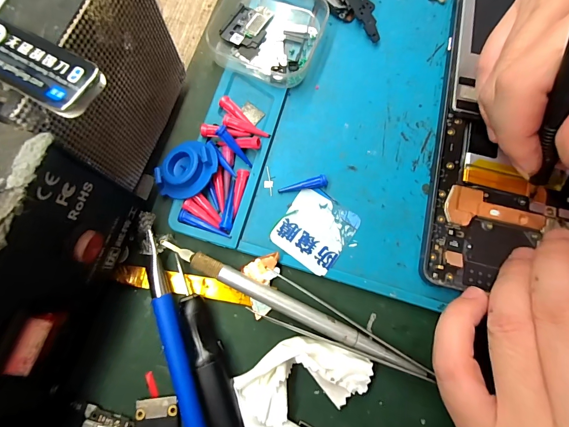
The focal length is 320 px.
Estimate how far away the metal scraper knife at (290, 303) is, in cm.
15.7
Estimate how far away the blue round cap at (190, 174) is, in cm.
17.2
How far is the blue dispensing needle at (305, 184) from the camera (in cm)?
17.7
